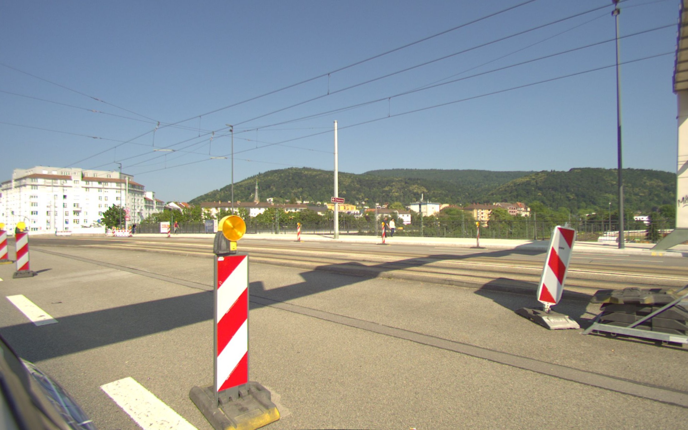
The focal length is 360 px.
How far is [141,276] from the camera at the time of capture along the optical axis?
969 cm

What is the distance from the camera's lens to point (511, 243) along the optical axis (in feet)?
74.0

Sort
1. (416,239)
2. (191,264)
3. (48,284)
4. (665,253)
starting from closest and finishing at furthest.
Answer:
(48,284)
(191,264)
(665,253)
(416,239)

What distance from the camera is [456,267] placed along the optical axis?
9.18 meters

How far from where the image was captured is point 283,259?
11.4m

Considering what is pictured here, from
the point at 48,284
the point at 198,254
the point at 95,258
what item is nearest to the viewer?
the point at 48,284

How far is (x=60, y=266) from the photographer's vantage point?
12312 mm

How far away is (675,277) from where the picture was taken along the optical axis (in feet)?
23.2

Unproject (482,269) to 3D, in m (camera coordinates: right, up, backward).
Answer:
(3.55, -1.33, -8.79)

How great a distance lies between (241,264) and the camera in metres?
11.1

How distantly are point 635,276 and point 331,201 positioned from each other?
23.5m

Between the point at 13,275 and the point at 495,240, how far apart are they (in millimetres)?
25118

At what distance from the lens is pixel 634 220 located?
2075 cm

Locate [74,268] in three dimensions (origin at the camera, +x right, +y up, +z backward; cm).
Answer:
(-860, -174, -1163)

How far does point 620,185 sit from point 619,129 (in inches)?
106

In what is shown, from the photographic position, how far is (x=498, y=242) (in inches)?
910

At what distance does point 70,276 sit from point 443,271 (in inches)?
393

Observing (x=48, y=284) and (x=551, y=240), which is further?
(x=551, y=240)

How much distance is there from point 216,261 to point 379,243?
1589cm

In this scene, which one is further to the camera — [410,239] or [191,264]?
[410,239]

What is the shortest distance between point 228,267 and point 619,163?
62.1 ft

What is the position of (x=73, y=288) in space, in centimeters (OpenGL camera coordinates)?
(-593, -163, -801)

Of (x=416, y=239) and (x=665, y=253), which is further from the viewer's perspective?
(x=416, y=239)
